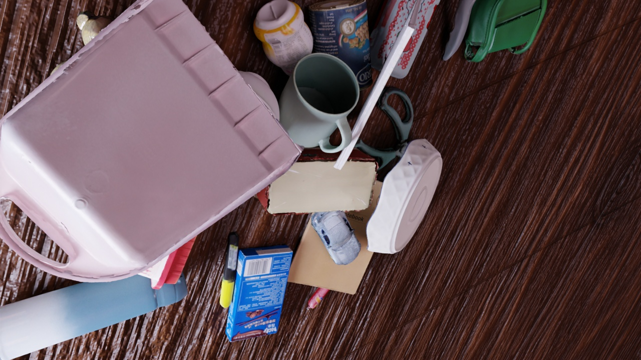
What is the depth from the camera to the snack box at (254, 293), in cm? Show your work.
Edge pixels: (265, 246), (250, 338)
Real span across the line of sight ≈ 14.8 cm
Span in pixels = √((265 - 250)² + (338 - 246)²) = 93 px
Focal length ≈ 460 px
Distance = focal length × real span / span in pixels = 460 × 14.8 / 93 = 73.2 cm
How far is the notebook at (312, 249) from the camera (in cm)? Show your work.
Edge pixels: (376, 180), (353, 294)
Real span across the line of sight ≈ 19.7 cm
Span in pixels = √((376 - 353)² + (294 - 180)²) = 116 px
Distance = focal length × real span / span in pixels = 460 × 19.7 / 116 = 78.1 cm
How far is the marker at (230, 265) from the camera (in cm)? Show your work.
Edge pixels: (235, 232), (224, 307)
Real span across the line of sight ≈ 11.5 cm
Span in pixels = √((235 - 224)² + (307 - 232)²) = 76 px
Distance = focal length × real span / span in pixels = 460 × 11.5 / 76 = 69.6 cm
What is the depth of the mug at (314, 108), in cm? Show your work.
Edge pixels: (325, 53), (325, 152)
Real span across the line of sight ≈ 12.5 cm
Span in pixels = 152 - 53 = 99 px
Distance = focal length × real span / span in pixels = 460 × 12.5 / 99 = 58.1 cm
